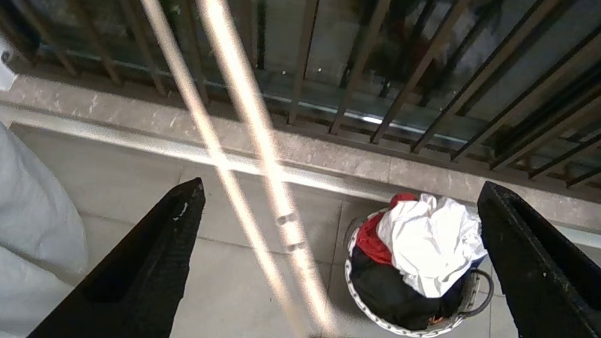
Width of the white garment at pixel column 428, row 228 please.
25.2 cm.

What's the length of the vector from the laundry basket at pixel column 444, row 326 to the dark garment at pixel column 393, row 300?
14.6 cm.

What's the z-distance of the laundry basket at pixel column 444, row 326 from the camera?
103.1 cm.

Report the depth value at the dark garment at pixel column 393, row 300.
105.5 cm.

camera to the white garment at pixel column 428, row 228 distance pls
97.3 cm.

